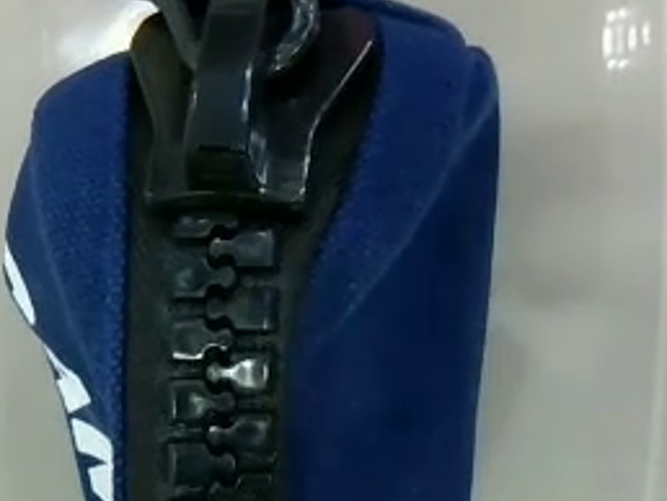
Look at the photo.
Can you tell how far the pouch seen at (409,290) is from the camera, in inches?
roughly 5.3 inches
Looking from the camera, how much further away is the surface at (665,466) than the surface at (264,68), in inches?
roughly 3.9 inches
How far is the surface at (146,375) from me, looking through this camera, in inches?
roughly 4.6 inches
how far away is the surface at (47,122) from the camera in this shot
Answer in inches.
roughly 5.1 inches
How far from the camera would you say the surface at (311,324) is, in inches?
roughly 4.8 inches
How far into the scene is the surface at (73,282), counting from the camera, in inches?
roughly 4.7 inches
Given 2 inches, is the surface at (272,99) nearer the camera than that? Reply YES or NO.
NO
